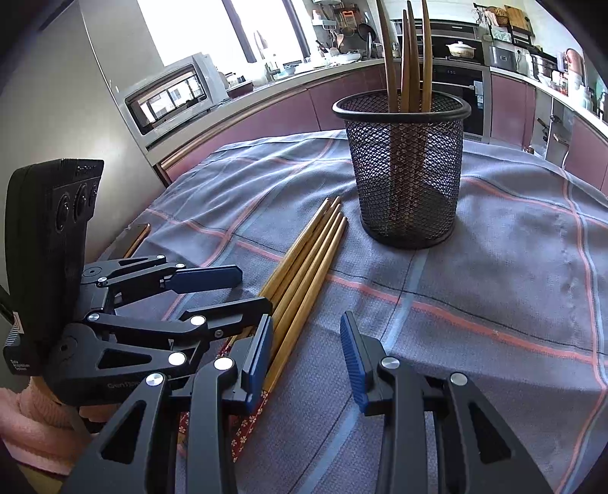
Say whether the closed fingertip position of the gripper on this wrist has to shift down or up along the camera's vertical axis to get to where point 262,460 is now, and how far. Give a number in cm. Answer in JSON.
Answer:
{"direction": "down", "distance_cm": 7.0}

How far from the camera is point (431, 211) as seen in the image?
0.431 feet

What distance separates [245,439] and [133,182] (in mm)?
529

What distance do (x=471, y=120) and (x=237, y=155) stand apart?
2.216 meters

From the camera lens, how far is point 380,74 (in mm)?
1353

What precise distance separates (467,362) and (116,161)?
60.6cm

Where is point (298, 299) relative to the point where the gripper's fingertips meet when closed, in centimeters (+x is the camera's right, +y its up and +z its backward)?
(-0.5, 1.3, -1.7)

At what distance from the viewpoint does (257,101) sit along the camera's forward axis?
0.653m

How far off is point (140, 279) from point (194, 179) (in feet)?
0.964

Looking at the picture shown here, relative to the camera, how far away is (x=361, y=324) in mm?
129

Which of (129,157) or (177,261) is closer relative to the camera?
(177,261)

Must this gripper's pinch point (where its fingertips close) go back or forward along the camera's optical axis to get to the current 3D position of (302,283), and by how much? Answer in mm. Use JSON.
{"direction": "forward", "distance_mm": 24}

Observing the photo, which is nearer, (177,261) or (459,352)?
(459,352)

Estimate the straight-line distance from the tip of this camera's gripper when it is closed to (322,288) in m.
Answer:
0.032

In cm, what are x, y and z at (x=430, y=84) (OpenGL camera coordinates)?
(8.8, 12.5, -11.0)

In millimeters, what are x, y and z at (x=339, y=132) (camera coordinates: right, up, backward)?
(51, 192, -304)

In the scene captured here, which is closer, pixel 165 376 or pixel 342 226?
pixel 165 376

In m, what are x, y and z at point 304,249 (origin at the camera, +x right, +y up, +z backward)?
(-0.001, 0.010, -0.173)

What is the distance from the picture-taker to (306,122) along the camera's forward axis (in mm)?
884

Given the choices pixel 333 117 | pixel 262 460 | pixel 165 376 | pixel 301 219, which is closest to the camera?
pixel 165 376

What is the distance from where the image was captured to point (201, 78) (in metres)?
0.579

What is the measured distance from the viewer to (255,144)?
1.257 ft

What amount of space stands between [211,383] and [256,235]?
0.157m

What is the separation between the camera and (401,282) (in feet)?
0.452

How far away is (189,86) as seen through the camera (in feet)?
1.889

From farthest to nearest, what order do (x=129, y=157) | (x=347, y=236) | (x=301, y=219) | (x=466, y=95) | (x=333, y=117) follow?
(x=466, y=95), (x=333, y=117), (x=129, y=157), (x=301, y=219), (x=347, y=236)

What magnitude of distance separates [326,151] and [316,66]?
1731 mm
